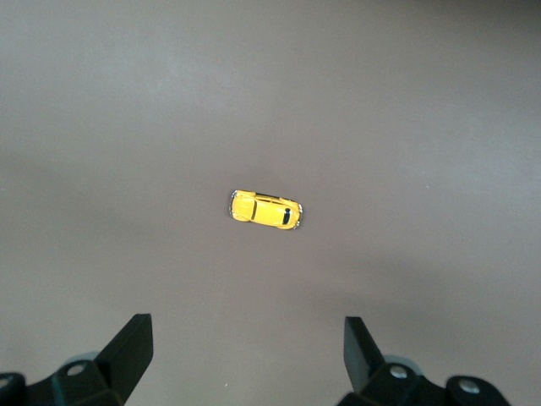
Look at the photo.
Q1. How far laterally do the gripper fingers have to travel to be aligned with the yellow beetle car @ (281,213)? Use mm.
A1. right: 27 millimetres

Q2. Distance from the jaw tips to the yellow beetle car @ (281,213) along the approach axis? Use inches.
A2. around 13.0 inches

